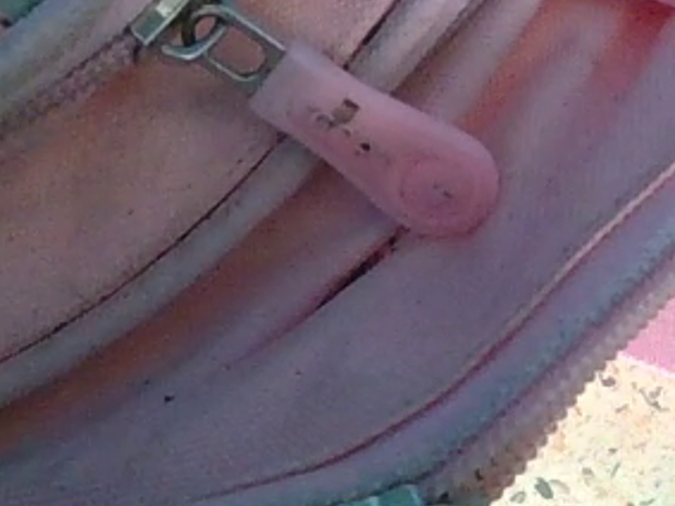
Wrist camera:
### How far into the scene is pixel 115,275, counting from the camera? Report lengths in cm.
The camera is 9.9 cm from pixel 115,275.

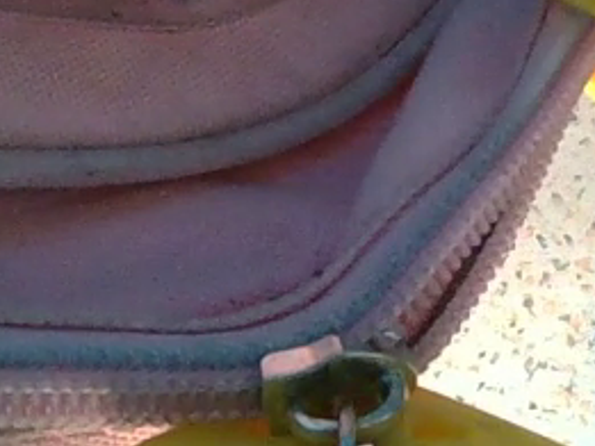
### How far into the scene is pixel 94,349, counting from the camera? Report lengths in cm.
The camera is 8.1 cm from pixel 94,349.

